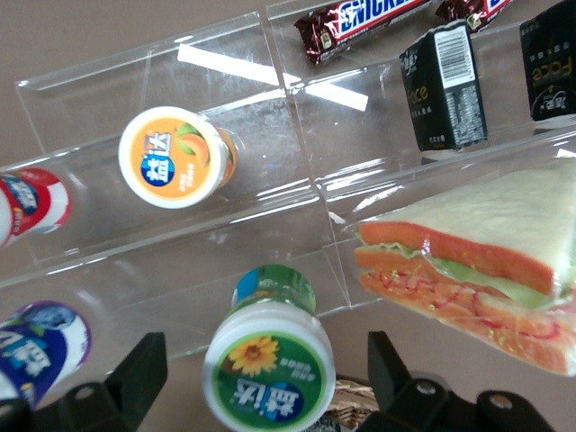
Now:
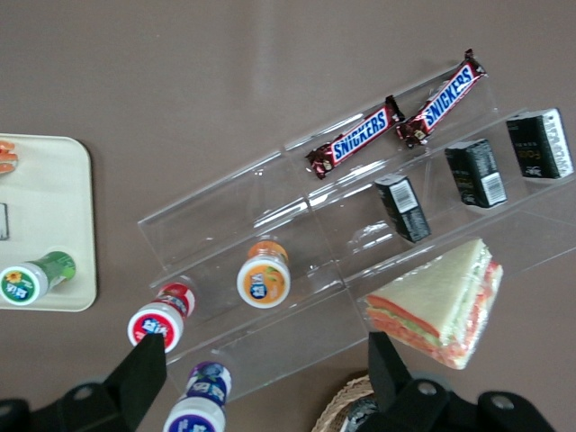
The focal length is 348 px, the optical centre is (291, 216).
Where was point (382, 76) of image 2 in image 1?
out of view
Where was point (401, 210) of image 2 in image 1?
[447, 82]
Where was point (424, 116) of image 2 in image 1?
out of view
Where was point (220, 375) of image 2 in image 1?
[60, 328]
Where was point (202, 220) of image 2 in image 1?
[124, 104]
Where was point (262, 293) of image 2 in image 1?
[164, 176]
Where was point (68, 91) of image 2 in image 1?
out of view
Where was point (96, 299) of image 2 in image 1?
out of view
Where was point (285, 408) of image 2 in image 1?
[203, 412]
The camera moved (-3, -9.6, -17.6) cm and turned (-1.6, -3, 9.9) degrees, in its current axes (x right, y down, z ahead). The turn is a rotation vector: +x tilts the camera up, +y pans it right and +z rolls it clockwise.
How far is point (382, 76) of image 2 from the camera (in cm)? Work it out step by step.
Match in image 1: out of view, so can't triangulate
Estimated depth ~ 48.6 cm
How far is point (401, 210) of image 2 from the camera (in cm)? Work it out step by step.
Match in image 1: (447, 82)
Lens distortion: small
Without the rotation = (447, 82) rotated by (1.6, 3, -9.9) degrees = (444, 40)
Disparity in y = 40 - 210 = -170 px
Pixels from centre = 40 - 216 = -176 px
Depth = (focal length * move down - pixels from centre * move ahead) / disparity = (348 * (-9.6) - (-176) * (-17.6)) / (-170) = (-3340.8 - 3097.6) / (-170) = -6438.4 / (-170) = 37.9 cm
